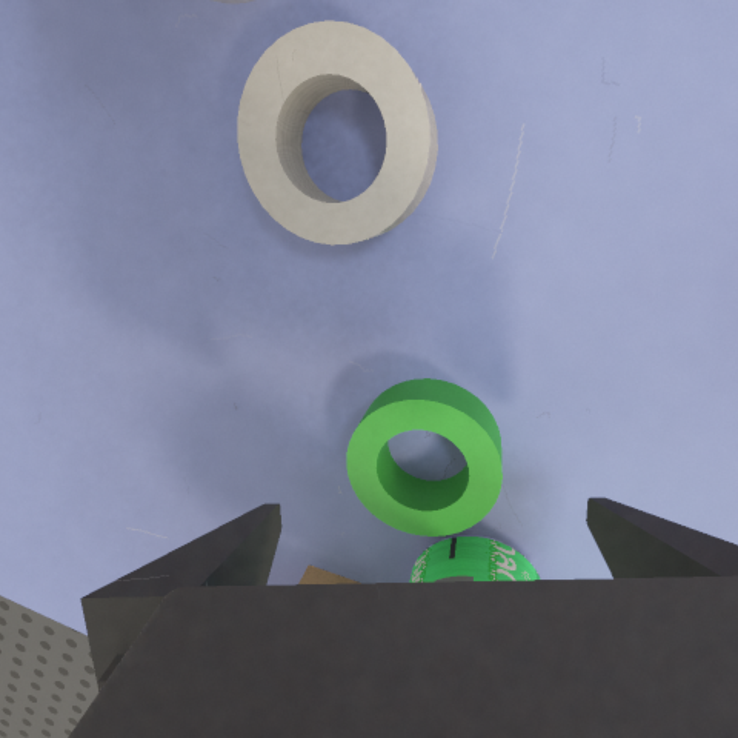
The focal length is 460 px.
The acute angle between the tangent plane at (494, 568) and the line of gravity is 0 degrees.
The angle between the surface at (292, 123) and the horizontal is 90 degrees.
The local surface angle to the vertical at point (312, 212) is 90 degrees.
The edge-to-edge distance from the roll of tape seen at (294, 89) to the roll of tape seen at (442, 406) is 5.1 cm.
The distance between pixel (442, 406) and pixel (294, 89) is 10.0 cm.
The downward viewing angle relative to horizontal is 65 degrees.
